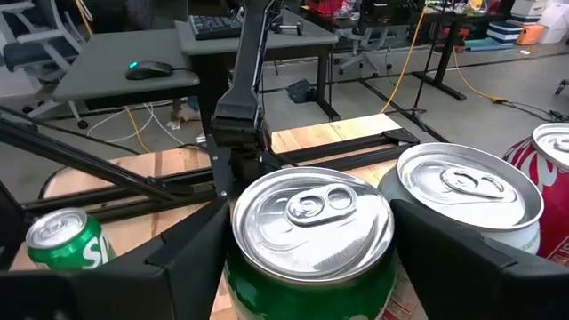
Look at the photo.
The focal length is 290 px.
1. If the silver-topped can seen at column 467, row 200 and the green can seen at column 310, row 236 swapped places, would the silver-topped can seen at column 467, row 200 end up farther right in the picture?
no
2. If the goal is to get the silver-topped can seen at column 467, row 200 farther from the photo's vertical midline, should I tap its right or left side?
left
